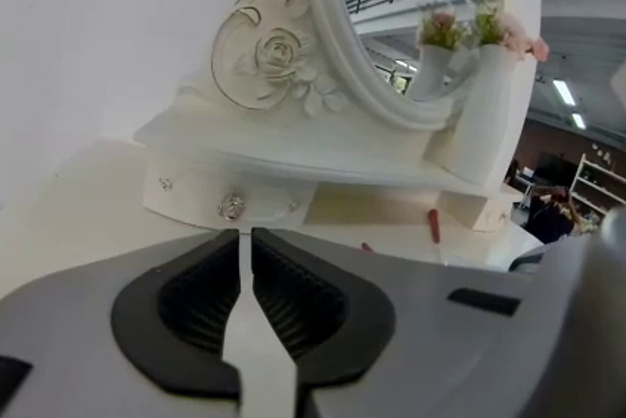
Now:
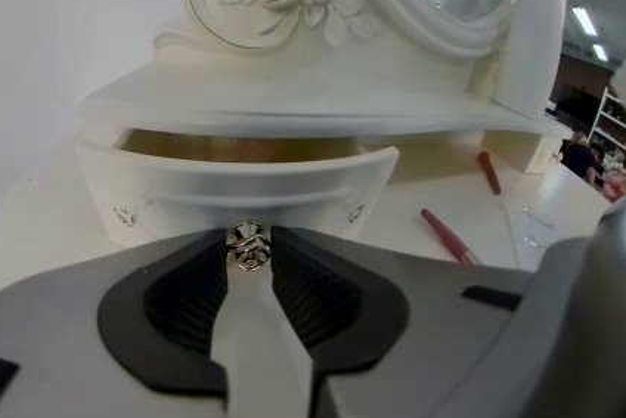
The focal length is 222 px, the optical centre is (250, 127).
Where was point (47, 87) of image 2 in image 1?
[76, 103]
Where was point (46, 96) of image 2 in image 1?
[72, 110]
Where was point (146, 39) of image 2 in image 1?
[172, 86]
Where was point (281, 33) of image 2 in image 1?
[273, 100]
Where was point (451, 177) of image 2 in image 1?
[396, 226]
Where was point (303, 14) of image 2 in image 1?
[291, 88]
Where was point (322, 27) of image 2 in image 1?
[304, 99]
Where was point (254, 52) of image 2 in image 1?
[251, 111]
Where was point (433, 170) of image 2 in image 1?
[382, 219]
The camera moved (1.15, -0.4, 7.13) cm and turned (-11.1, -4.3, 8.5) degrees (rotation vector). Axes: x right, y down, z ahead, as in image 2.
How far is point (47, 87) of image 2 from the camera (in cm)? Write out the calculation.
Match in image 1: (76, 103)
Lens distortion: too large to triangulate
Depth ≈ 22.6 cm
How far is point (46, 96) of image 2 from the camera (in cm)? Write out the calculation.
Match in image 1: (72, 110)
Lens distortion: too large to triangulate
Depth ≈ 23.0 cm
